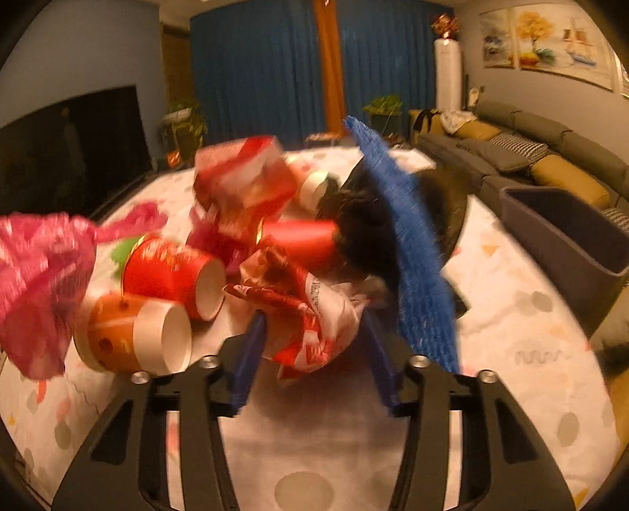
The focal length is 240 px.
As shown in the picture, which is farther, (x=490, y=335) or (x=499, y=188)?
(x=499, y=188)

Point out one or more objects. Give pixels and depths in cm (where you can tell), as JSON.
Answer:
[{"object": "sofa", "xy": [550, 157]}, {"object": "orange cup", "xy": [130, 334], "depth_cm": 12.0}, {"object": "blue mesh sheet", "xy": [417, 267]}, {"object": "dark grey bin", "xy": [566, 236]}, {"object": "black plastic bag", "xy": [366, 224], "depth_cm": 13.6}, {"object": "red cup", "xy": [173, 275], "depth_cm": 17.0}]

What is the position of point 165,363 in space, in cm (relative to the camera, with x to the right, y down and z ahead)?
(-9.6, 6.9, 12.7)

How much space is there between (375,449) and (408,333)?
0.08 meters

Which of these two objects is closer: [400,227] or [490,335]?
[400,227]

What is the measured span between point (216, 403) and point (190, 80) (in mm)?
3720

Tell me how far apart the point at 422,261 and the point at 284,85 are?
3.33 metres

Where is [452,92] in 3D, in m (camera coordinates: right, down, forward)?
(1.775, -2.105, 2.173)

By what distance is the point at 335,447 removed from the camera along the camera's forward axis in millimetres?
111

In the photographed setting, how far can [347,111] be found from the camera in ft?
9.07

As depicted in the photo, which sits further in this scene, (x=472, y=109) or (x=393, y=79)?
(x=393, y=79)

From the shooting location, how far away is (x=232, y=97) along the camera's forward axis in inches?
103.37

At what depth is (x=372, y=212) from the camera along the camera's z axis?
0.13 meters

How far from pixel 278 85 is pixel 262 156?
125.90 inches

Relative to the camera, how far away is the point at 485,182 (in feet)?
3.95

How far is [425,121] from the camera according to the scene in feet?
7.13

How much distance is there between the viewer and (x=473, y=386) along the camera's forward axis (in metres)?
0.06

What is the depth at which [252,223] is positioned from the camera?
223 millimetres
